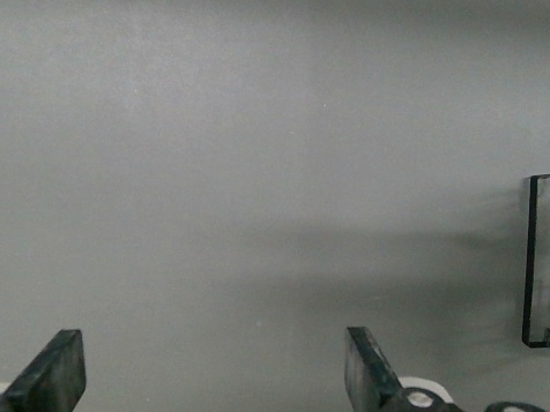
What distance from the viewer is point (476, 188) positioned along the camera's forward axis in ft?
1.894

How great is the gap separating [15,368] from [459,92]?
0.672 metres

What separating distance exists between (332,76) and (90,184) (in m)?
0.325

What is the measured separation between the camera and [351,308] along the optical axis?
59.4cm

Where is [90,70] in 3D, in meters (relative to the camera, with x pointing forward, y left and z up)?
(0.518, 0.222, 0.163)

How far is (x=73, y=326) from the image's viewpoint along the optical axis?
574 mm

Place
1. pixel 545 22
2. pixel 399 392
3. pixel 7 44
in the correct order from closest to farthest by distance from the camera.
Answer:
pixel 399 392 < pixel 7 44 < pixel 545 22

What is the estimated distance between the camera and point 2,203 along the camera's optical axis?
21.21 inches

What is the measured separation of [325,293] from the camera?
23.16 inches

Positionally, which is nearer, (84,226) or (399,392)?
(399,392)

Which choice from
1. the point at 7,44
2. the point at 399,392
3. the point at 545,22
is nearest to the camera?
the point at 399,392

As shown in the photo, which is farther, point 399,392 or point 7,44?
point 7,44

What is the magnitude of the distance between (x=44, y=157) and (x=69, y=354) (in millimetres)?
465

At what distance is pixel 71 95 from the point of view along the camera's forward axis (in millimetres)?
521

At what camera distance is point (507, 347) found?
0.619 m

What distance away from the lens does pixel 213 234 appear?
564 mm

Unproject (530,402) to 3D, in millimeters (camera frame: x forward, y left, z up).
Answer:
(636, -344, -264)

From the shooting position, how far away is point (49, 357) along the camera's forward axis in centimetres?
12.7

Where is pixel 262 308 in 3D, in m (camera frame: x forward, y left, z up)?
(0.586, 0.017, -0.133)

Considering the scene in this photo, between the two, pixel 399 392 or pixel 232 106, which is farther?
pixel 232 106

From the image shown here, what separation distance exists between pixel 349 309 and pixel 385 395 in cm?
48.9

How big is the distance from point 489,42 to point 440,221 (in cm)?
22.4

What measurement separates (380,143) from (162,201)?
0.280 metres
